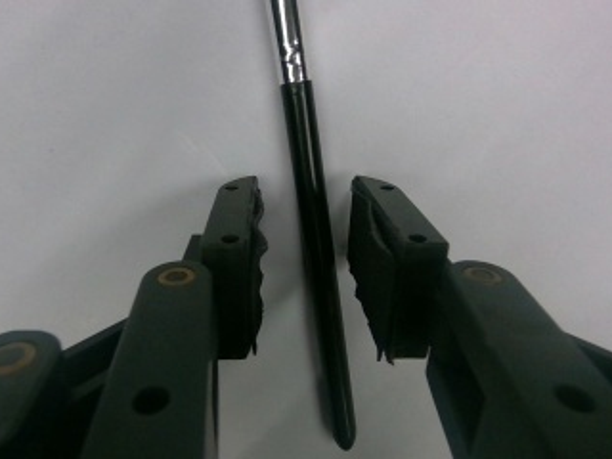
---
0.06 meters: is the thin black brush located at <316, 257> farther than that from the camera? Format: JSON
{"result": true}

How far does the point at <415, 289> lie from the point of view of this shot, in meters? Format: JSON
{"result_m": 0.077}

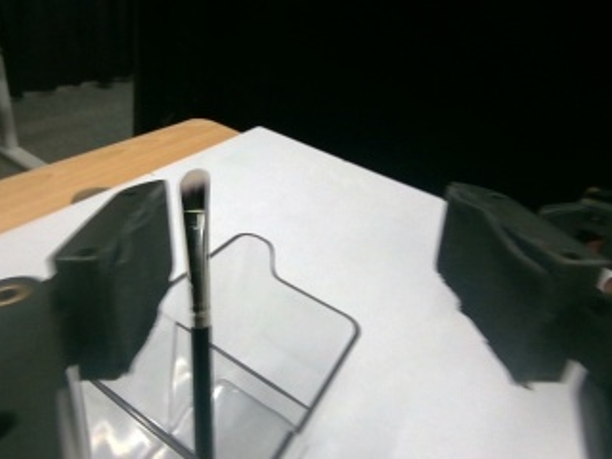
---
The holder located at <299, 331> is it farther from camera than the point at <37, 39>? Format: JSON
{"result": false}

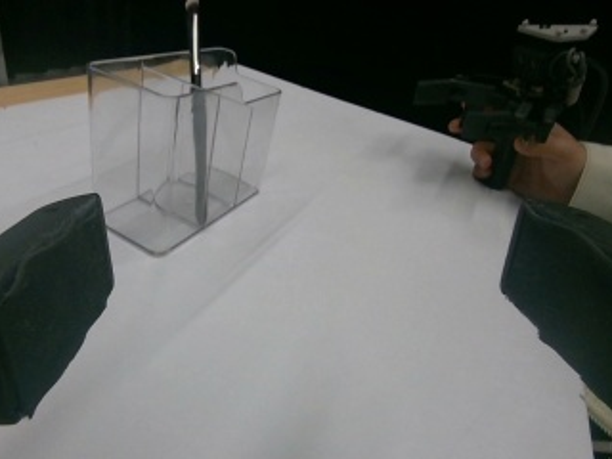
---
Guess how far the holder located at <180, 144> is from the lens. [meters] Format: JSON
{"result_m": 0.221}

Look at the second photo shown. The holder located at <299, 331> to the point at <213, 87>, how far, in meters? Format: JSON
{"result_m": 0.994}

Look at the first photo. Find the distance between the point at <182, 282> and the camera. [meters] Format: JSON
{"result_m": 0.070}

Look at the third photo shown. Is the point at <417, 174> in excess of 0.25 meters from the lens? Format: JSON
{"result": true}

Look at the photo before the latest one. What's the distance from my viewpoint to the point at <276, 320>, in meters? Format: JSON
{"result_m": 0.182}

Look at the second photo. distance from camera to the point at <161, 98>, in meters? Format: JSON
{"result_m": 1.284}

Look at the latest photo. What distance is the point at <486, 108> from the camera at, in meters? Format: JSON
{"result_m": 0.452}

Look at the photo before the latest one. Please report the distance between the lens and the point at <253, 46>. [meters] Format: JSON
{"result_m": 0.935}

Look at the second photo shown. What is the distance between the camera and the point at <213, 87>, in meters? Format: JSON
{"result_m": 1.053}

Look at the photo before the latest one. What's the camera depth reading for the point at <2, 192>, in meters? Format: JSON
{"result_m": 0.348}

